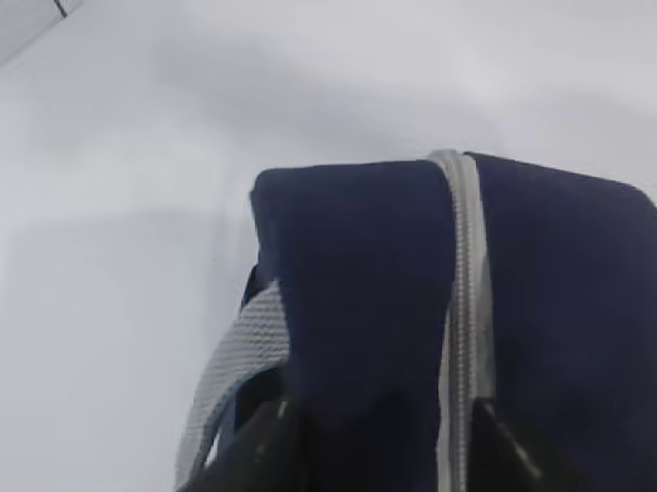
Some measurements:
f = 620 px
The sideways correction needed to align the end effector with the bag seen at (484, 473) is 0.016 m right.
The estimated depth of the bag from the camera is 0.106 m.
